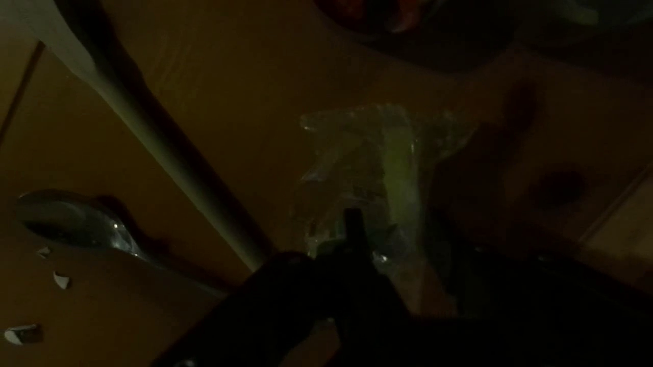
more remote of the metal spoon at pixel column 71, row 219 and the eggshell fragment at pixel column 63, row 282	The eggshell fragment
